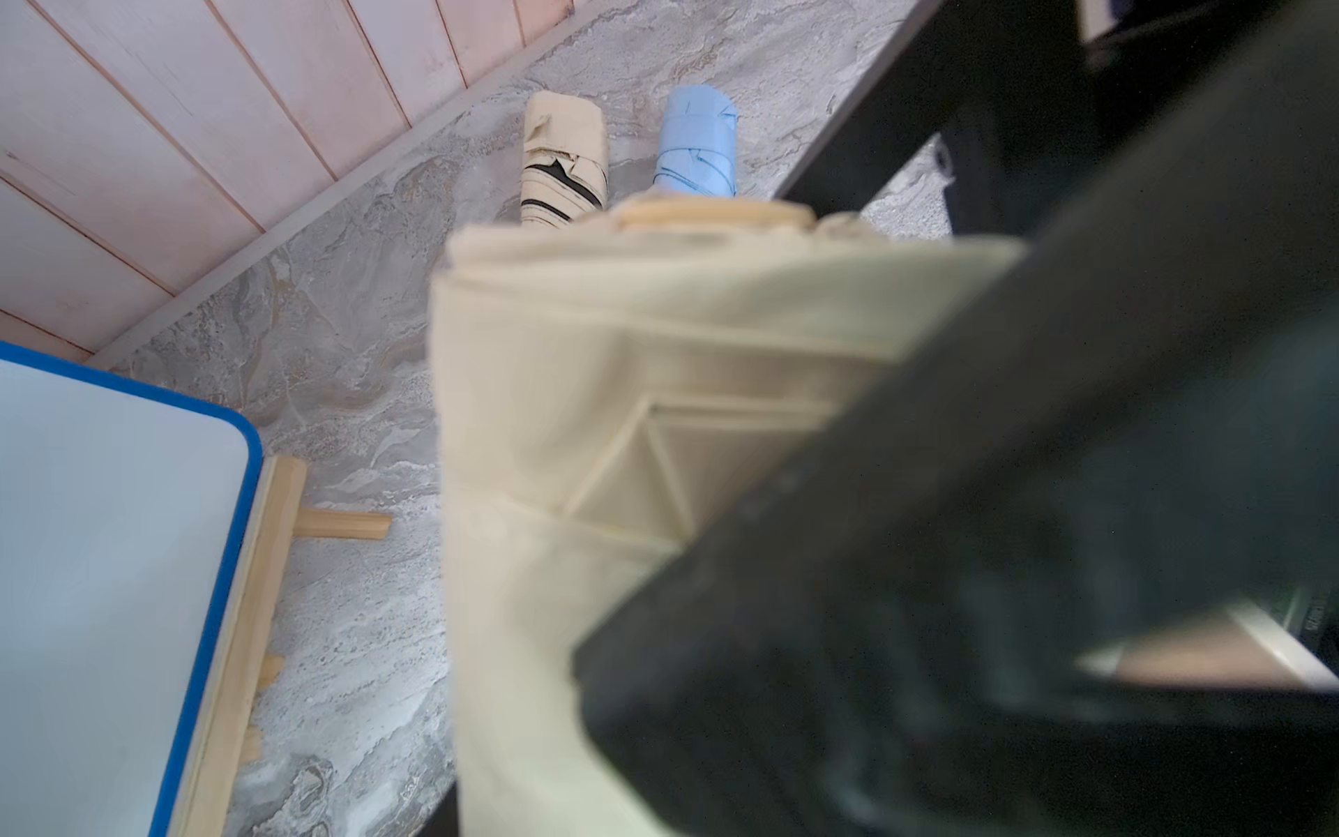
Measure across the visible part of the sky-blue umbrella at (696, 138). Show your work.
Physical size ≈ 5.9 cm
Endpoints: (659, 134), (735, 144)
Apparent size = √((735 − 659)² + (144 − 134)²) = 77 px
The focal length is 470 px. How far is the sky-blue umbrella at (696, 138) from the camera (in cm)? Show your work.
Depth = focal length × physical size / apparent size = 470 × 5.9 / 77 = 36.0 cm
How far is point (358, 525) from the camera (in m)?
0.28
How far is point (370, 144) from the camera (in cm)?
38.2
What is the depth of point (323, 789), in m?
0.26
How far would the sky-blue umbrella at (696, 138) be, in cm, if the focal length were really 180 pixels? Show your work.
Depth = focal length × physical size / apparent size = 180 × 5.9 / 77 = 13.8 cm
